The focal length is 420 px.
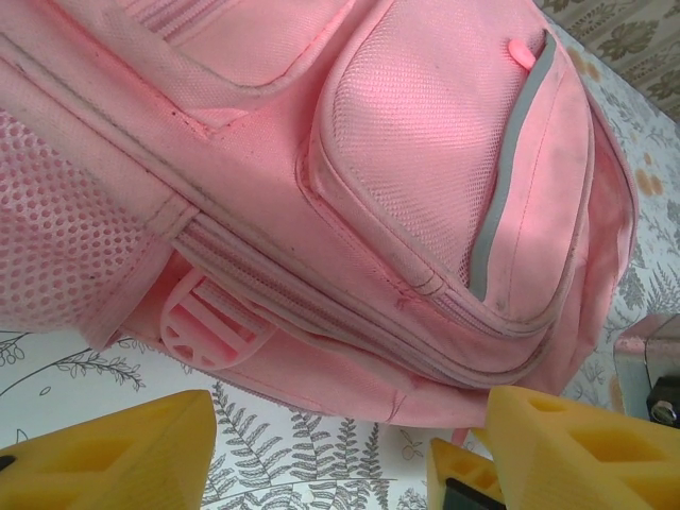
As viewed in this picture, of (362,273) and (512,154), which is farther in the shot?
(512,154)

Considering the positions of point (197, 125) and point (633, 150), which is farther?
point (633, 150)

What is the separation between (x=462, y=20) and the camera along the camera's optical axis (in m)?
0.21

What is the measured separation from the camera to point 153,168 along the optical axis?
0.11 meters

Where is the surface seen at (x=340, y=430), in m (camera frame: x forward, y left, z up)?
(0.226, 0.002, -0.096)

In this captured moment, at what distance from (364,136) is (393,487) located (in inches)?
7.69

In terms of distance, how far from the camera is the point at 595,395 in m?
0.36

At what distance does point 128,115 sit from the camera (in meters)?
0.11

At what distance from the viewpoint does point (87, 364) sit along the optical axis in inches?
6.82

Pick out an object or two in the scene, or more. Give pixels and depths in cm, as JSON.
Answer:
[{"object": "student bag", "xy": [351, 213], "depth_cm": 13.8}]

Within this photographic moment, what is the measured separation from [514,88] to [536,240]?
8.5cm

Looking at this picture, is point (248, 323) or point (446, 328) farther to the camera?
point (446, 328)

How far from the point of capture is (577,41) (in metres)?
0.53

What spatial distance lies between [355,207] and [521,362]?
0.12 meters

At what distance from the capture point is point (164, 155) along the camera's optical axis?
11.1 cm

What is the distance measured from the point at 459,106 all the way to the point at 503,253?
0.07m

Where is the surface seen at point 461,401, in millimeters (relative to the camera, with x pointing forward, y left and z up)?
(175, -50, -62)

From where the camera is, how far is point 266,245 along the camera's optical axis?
0.413 feet
